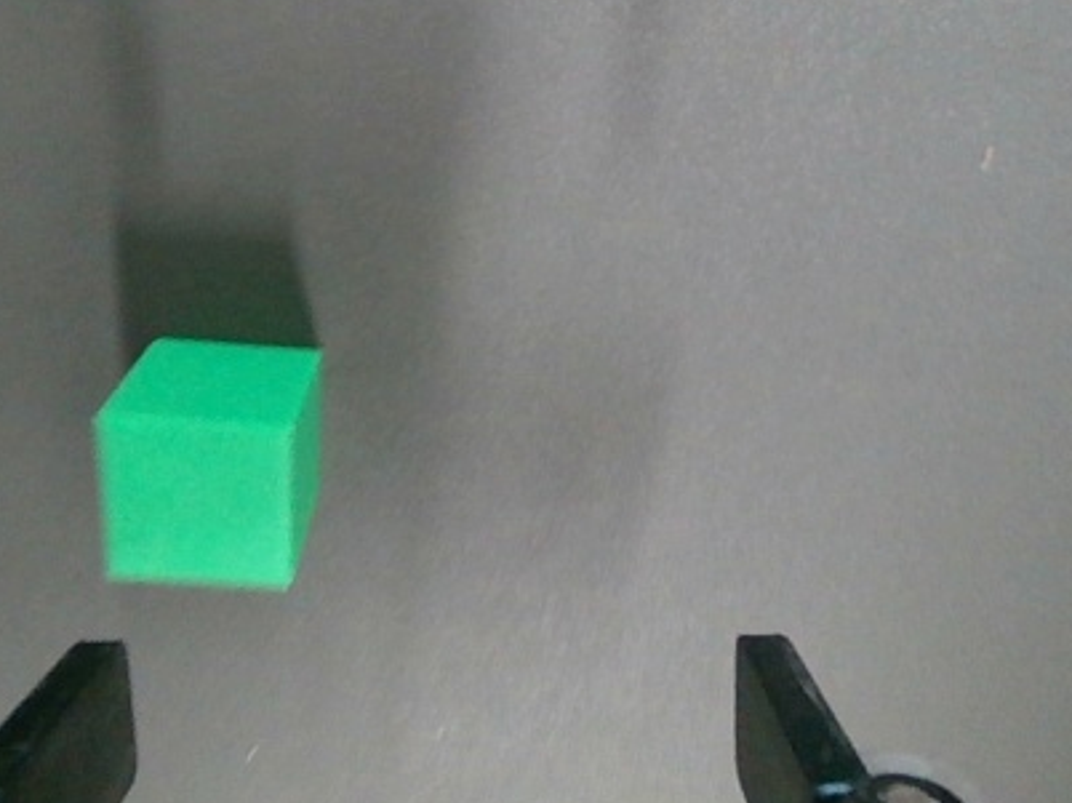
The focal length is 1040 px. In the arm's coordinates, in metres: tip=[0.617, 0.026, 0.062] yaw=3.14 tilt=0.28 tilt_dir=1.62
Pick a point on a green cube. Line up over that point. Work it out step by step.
Green cube: at (206, 460)
Going straight down, the gripper lands at: (448, 494)
Gap right in the picture ≈ -0.042 m
Gap up in the picture ≈ 0.027 m
Picture right, in the arm's axes = (cos(yaw), sin(yaw)) = (cos(3.14), sin(3.14)) = (-1.000, 0.002)
Picture up, in the arm's axes = (-sin(yaw), cos(yaw)) = (-0.002, -1.000)
Move = gap right × picture right + gap up × picture up = -0.042 × (-1.000, 0.002) + 0.027 × (-0.002, -1.000) = (0.042, -0.027) m
Target = tip + move = (0.617, 0.026) + (0.042, -0.027) = (0.659, -0.001) m
Distance to move = √(0.042² + (-0.027)²) = 0.050 m
Lined up to begin with (within 0.02 m)? 0.050 ≥ 0.02, so no
